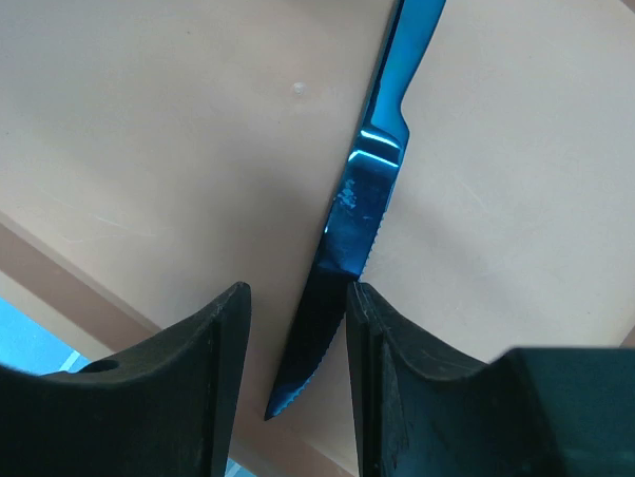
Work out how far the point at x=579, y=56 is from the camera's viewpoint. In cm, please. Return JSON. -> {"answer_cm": 15.5}
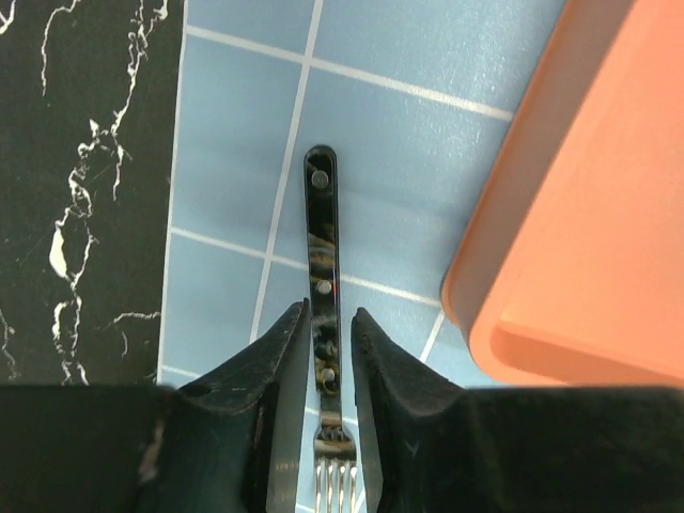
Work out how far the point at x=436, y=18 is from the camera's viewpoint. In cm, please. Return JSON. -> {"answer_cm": 13.9}
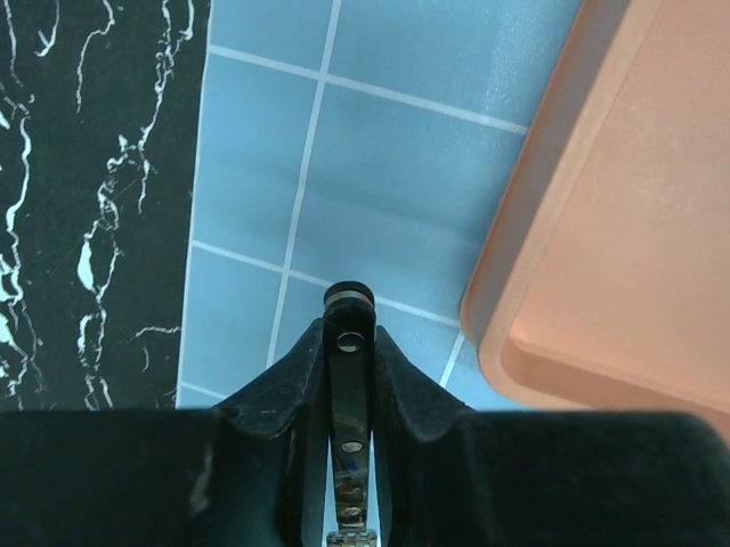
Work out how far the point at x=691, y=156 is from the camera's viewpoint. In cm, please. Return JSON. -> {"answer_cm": 14.0}
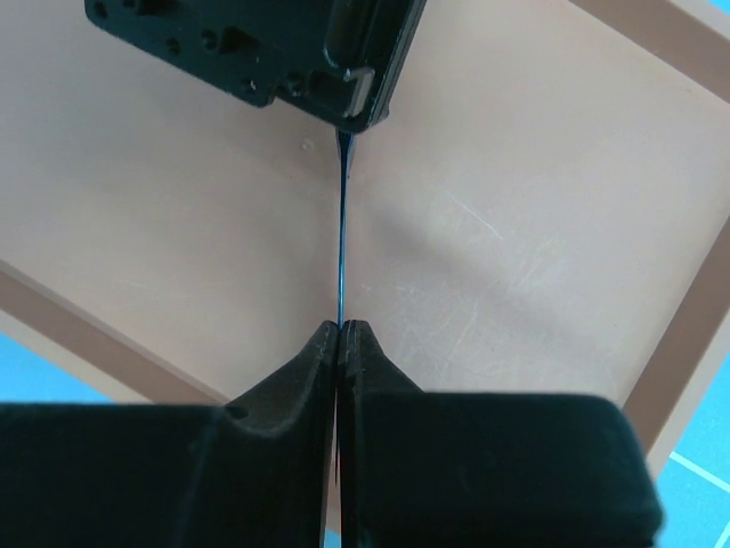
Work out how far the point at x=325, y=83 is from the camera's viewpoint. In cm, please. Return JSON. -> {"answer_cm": 9.0}
